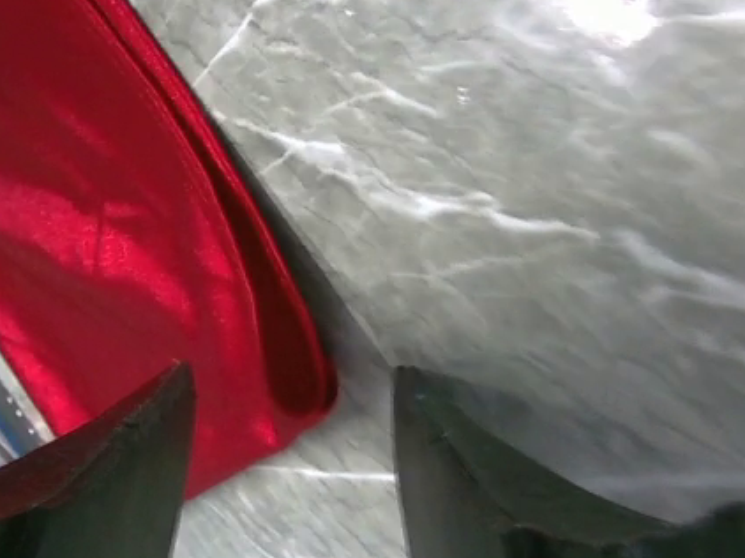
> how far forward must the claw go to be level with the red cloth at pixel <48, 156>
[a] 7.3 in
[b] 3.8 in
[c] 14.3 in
b
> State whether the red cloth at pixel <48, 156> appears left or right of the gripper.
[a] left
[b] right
a
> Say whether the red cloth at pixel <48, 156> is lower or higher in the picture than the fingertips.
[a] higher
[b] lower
a
